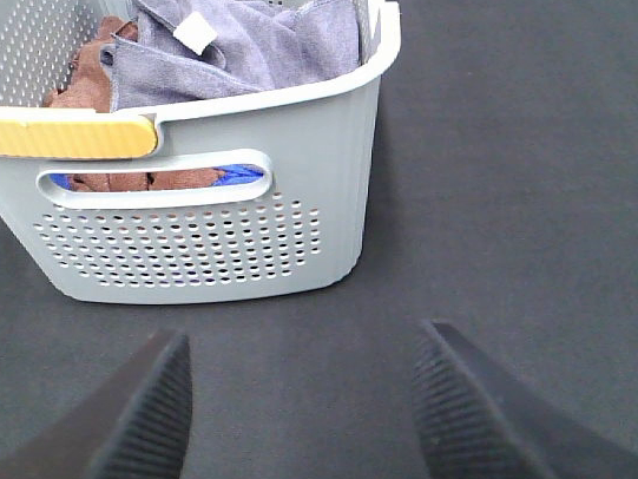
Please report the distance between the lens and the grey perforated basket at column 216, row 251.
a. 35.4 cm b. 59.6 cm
a
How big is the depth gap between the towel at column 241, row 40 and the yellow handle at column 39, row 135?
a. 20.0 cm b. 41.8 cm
a
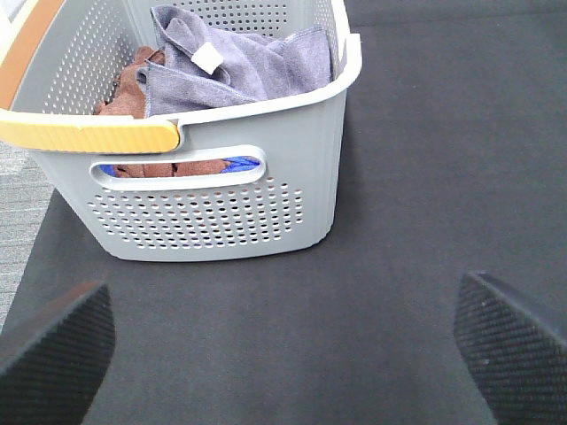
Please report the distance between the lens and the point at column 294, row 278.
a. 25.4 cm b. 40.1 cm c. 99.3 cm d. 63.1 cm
b
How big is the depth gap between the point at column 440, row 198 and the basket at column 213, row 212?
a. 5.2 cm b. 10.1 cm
b
